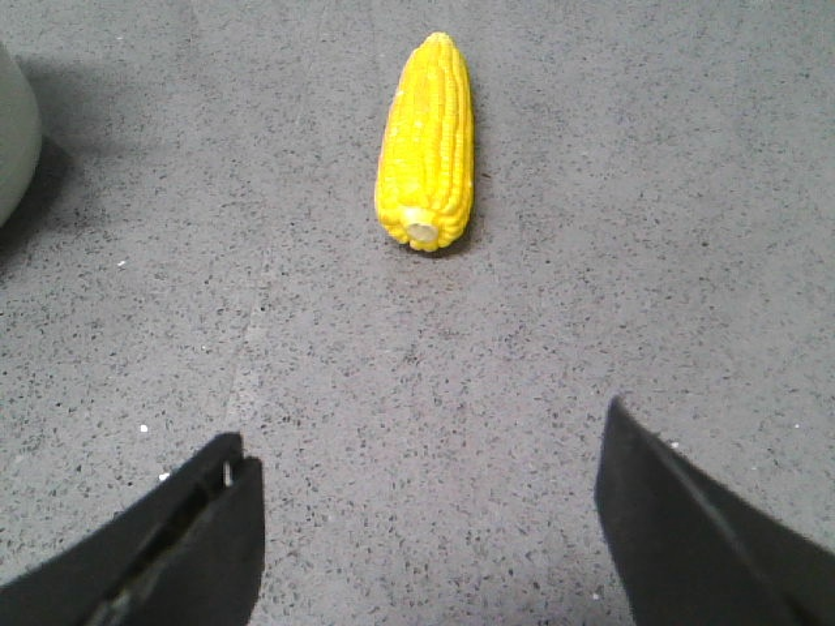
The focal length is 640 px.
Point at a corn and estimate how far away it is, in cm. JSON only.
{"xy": [424, 168], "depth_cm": 32.8}
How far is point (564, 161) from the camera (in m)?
0.392
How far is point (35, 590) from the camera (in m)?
0.069
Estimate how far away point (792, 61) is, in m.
0.440
